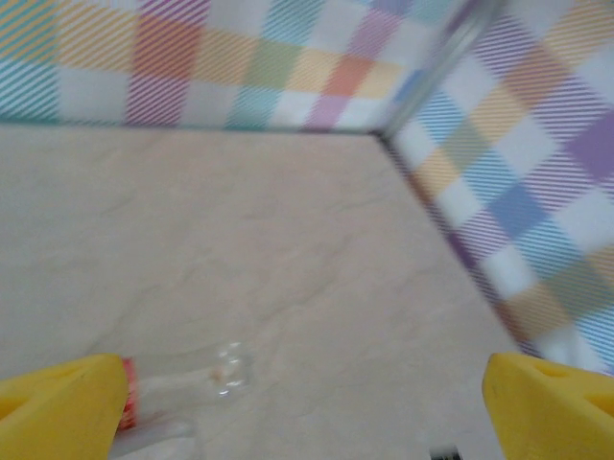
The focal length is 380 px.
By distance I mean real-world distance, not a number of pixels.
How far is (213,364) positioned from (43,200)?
0.284 m

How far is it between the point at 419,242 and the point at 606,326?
33.8cm

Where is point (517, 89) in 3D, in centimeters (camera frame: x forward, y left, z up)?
(70.3, -40.8, 26.8)

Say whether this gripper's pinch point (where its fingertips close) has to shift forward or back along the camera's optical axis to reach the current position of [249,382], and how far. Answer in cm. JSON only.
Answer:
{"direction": "forward", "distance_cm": 34.2}

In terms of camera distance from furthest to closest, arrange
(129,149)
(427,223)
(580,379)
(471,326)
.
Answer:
(427,223), (471,326), (129,149), (580,379)

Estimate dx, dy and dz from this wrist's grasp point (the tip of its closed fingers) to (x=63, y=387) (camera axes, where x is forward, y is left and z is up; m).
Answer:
(-0.021, 0.047, 0.005)

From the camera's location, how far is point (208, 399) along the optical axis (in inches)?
15.95

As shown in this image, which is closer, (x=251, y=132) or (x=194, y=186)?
(x=194, y=186)

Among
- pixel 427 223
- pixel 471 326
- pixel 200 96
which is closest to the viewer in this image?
pixel 200 96

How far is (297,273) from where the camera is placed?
21.96 inches

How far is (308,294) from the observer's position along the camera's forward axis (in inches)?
21.43

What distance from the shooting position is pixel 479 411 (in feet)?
1.838

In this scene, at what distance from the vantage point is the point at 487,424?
1.815ft

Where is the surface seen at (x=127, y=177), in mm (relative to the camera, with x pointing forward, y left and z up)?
(521, 242, 75)

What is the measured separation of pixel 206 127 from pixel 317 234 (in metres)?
0.280

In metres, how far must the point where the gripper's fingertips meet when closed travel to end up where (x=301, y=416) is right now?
0.390

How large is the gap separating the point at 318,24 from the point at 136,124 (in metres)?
0.333

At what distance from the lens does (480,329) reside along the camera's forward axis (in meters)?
0.669

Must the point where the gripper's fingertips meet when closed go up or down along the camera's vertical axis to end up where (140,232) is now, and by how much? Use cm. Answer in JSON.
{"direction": "up", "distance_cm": 3.4}

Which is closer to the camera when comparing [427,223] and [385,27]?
[385,27]

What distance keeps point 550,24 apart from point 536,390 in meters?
0.797

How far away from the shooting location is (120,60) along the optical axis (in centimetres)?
50.8

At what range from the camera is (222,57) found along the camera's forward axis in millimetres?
575

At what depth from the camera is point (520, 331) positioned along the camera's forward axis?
2.469ft

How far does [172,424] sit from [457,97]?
0.789m

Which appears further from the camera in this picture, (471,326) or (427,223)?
(427,223)

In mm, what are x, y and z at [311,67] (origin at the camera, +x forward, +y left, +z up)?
(671, -18, 293)
